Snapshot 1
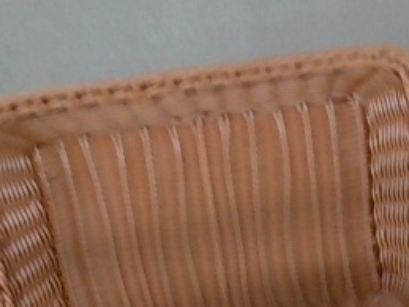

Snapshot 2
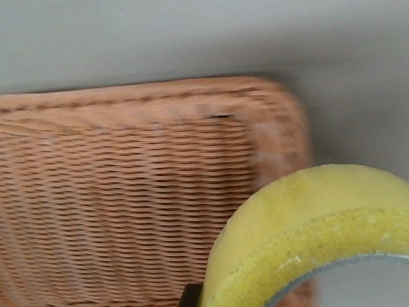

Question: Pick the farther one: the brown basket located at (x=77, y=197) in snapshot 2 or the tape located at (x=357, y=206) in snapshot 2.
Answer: The brown basket.

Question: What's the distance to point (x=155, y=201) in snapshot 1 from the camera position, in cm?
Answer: 51.0cm.

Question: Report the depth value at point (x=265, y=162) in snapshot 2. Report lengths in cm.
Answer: 28.1cm.

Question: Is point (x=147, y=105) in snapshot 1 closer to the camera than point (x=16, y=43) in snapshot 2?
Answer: No.

